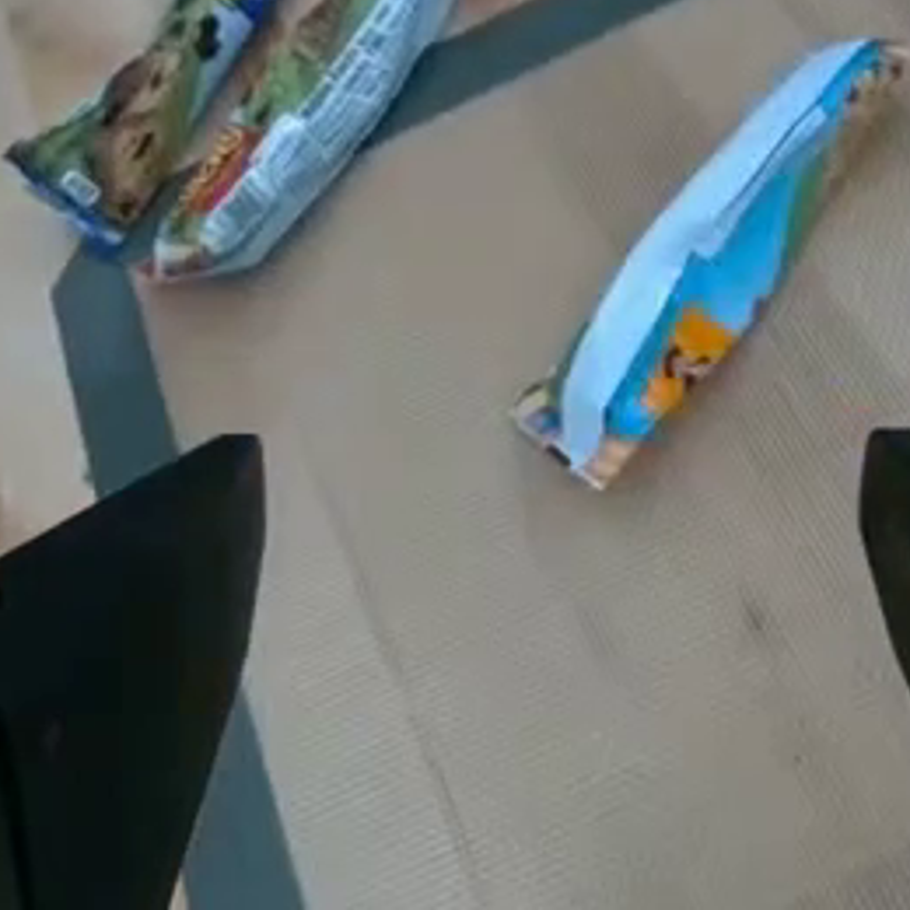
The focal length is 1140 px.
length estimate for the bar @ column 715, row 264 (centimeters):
13
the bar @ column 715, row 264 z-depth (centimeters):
26
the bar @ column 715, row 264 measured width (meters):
0.03
